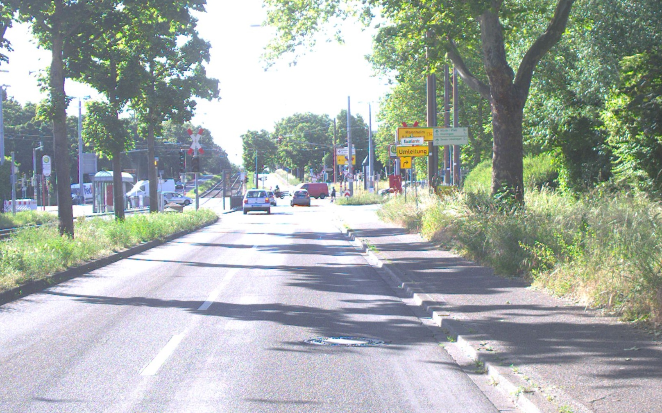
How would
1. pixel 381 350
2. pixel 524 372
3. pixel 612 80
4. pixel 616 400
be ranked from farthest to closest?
pixel 612 80
pixel 381 350
pixel 524 372
pixel 616 400

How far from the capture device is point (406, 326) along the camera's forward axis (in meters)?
15.2

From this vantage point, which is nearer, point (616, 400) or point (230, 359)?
point (616, 400)

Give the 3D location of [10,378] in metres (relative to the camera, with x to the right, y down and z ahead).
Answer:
(-2.53, 1.35, 11.09)

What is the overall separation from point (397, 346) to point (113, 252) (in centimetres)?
1614

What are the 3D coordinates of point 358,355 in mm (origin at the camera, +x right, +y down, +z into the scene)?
(247, 1325, 12582)

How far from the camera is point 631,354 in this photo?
38.0ft

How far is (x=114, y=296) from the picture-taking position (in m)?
19.1

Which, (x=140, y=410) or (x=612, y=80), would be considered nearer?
(x=140, y=410)

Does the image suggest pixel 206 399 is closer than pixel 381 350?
Yes

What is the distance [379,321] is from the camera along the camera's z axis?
1569 cm

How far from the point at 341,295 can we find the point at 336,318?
11.1 ft

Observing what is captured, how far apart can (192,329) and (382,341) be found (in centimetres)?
220

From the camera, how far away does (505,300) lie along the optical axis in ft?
56.6

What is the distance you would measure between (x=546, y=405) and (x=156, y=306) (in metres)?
9.24

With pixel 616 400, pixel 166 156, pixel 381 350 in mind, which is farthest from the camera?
pixel 166 156

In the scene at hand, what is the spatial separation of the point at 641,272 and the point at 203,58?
38995 millimetres

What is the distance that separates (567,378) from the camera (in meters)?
10.4

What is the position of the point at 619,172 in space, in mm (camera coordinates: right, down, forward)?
(10191, -1179, 49588)

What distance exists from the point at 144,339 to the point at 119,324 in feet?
4.97

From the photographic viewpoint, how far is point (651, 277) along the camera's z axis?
1396 cm

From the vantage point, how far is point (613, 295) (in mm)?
15864

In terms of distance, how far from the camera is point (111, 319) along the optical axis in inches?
623
